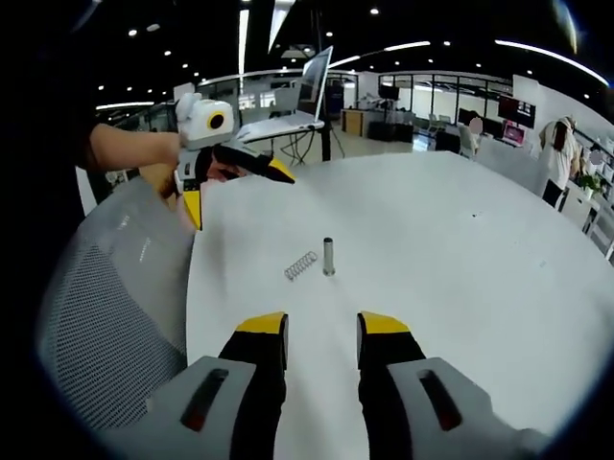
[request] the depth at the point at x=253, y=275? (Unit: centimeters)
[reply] 27.3
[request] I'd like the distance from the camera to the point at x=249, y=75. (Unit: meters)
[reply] 4.012
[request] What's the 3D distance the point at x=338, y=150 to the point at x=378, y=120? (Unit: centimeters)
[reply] 195.9
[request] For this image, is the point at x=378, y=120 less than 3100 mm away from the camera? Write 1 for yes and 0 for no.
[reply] 0
